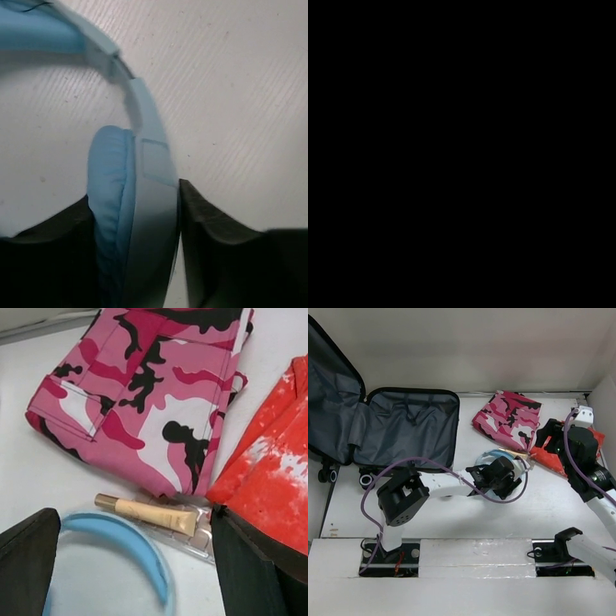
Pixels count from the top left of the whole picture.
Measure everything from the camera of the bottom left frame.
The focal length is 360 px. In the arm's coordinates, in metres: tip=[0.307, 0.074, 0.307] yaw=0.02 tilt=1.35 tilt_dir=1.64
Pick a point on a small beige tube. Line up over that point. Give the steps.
Small beige tube: at (150, 514)
Where the gripper would land: (210, 600)
Error right in the image ≈ -0.057 m
Error up in the image ≈ 0.094 m
Image right, in the arm's axes = (cos(yaw), sin(yaw)) = (cos(0.02), sin(0.02)) = (1.000, 0.020)
Image up, in the arm's axes = (-sin(yaw), cos(yaw)) = (-0.020, 1.000)
Move = error right × image right + error up × image up = -0.057 × (1.000, 0.020) + 0.094 × (-0.020, 1.000) = (-0.059, 0.093) m
New position = tip + move = (0.307, 0.074) + (-0.059, 0.093) = (0.248, 0.167) m
Distance to move = √((-0.059)² + 0.093²) = 0.110 m
Lined up already (within 0.02 m)? 0.110 ≥ 0.02, so no
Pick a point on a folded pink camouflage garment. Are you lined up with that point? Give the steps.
Folded pink camouflage garment: at (145, 382)
Where the gripper would land: (210, 600)
Error right in the image ≈ -0.056 m
Error up in the image ≈ 0.277 m
Image right, in the arm's axes = (cos(yaw), sin(yaw)) = (cos(0.02), sin(0.02)) = (1.000, 0.020)
Image up, in the arm's axes = (-sin(yaw), cos(yaw)) = (-0.020, 1.000)
Move = error right × image right + error up × image up = -0.056 × (1.000, 0.020) + 0.277 × (-0.020, 1.000) = (-0.062, 0.276) m
New position = tip + move = (0.307, 0.074) + (-0.062, 0.276) = (0.245, 0.350) m
Distance to move = √((-0.062)² + 0.276²) = 0.283 m
Lined up (within 0.02 m)? 0.283 ≥ 0.02, so no
